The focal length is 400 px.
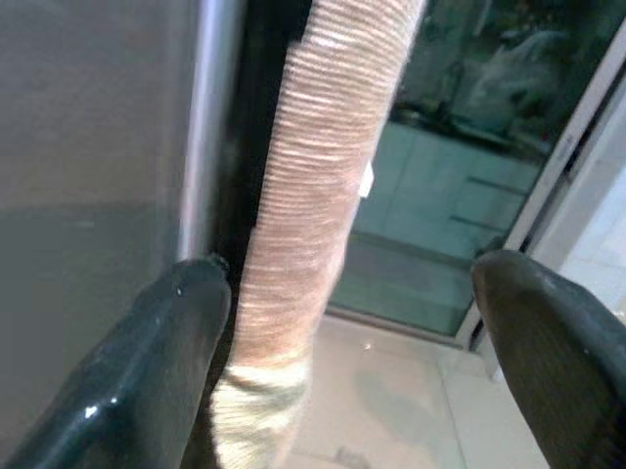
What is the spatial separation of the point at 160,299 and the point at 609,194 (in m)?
1.274

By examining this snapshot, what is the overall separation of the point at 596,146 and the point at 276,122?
1.292 meters

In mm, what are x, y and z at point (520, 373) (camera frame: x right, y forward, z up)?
(41, 79, -27)

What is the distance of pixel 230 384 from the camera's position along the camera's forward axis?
0.129m

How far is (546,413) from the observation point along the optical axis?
7.2cm

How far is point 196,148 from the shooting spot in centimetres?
10.4

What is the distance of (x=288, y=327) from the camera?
12.7cm

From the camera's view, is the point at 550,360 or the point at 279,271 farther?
the point at 279,271

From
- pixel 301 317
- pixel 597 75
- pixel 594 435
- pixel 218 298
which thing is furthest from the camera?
pixel 597 75

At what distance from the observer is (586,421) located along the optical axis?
6.3 cm

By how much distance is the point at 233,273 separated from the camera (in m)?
0.114

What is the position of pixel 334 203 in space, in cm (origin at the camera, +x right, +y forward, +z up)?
(0.5, 11.0, 0.9)

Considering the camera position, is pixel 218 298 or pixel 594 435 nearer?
pixel 594 435

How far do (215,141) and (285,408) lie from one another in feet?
0.311

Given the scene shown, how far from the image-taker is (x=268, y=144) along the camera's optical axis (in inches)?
3.87

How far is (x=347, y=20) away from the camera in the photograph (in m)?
0.087

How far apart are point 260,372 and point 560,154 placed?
1269 mm

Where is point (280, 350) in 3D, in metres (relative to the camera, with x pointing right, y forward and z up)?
(-0.011, 0.131, -0.037)

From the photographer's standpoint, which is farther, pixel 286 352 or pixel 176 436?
pixel 286 352

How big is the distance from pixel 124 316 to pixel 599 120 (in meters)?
1.362

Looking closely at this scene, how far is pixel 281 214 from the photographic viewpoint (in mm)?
106

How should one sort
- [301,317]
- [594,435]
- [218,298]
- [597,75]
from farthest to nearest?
1. [597,75]
2. [301,317]
3. [218,298]
4. [594,435]

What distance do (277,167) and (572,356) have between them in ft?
0.239
